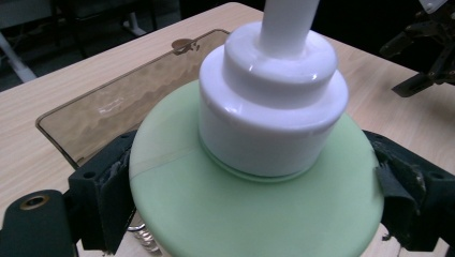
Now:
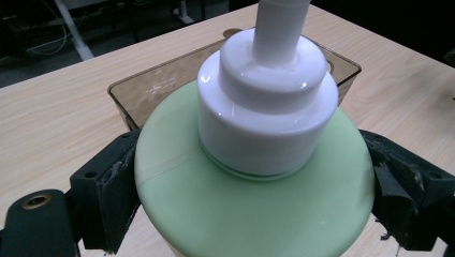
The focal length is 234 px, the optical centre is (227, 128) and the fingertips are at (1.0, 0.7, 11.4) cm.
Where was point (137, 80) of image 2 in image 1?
[74, 107]
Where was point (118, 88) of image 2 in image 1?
[49, 118]
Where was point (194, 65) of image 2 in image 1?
[140, 83]
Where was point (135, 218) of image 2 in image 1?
out of view
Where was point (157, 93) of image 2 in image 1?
[101, 118]
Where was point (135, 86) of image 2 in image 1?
[72, 113]
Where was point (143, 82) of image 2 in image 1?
[82, 108]
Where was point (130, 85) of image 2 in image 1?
[65, 113]
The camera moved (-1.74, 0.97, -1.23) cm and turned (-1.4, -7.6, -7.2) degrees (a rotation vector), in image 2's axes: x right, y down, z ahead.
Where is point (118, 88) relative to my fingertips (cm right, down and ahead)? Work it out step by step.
Same point in image 1: (49, 118)
Lens distortion: small
Without the rotation = (49, 118) rotated by (1.4, 7.6, 7.2) degrees = (96, 95)
Parallax in x = 96 - 118 = -22 px
Pixels from centre = 96 - 227 = -131 px
Depth = (focal length * move right - pixels from centre * move ahead) / parallax = (234 * (-1.74) - (-131) * (-1.23)) / (-22) = (-407.16 - 161.13) / (-22) = -568.29 / (-22) = 25.8 cm
Right of the camera = (x - centre x) * depth / focal length = (118 - 227) * 25.8 / 234 = -12.0 cm
Down from the camera = (y - centre y) * depth / focal length = (88 - 128) * 25.8 / 234 = -4.4 cm
From the fingertips = (right, down, depth) - fingertips = (-12.0, -4.4, 25.8) - (1.0, 0.7, 11.4) = (-13.0, -5.1, 14.4) cm
Between the fingers? no
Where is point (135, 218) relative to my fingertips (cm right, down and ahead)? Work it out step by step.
Same point in image 1: out of view, so can't triangulate
Depth ~ 23.7 cm
Right of the camera ~ -9.4 cm
Down from the camera ~ 9.3 cm
From the fingertips = (right, down, depth) - fingertips = (-9.4, 9.3, 23.7) - (1.0, 0.7, 11.4) = (-10.4, 8.6, 12.3) cm
Between the fingers? no
